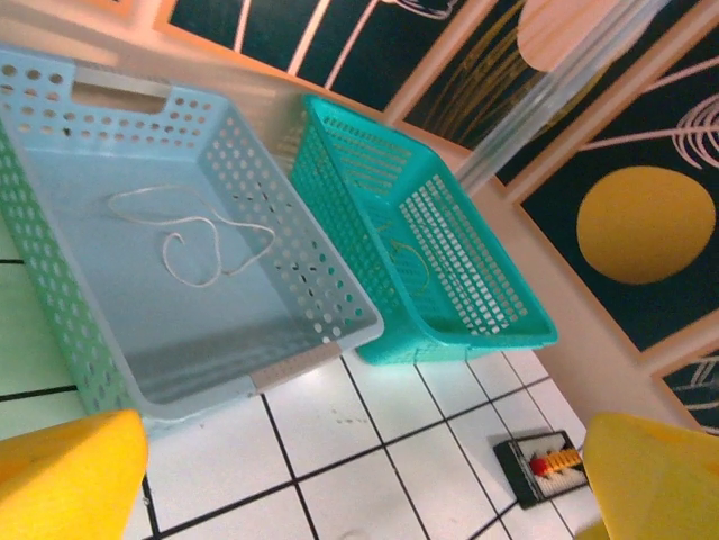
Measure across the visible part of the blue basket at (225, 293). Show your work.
Physical size: about 21.7 cm
Edge pixels: (27, 263), (270, 157)
Apparent size = sqrt((270 - 27)^2 + (263 - 157)^2) = 265 px
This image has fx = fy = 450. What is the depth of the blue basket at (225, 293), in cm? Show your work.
Depth = focal length * physical size / apparent size = 450 * 21.7 / 265 = 36.8 cm
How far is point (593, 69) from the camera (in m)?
0.699
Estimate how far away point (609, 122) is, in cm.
69.3
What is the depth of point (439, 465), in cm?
42.2
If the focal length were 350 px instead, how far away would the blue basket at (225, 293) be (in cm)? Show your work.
Depth = focal length * physical size / apparent size = 350 * 21.7 / 265 = 28.7 cm
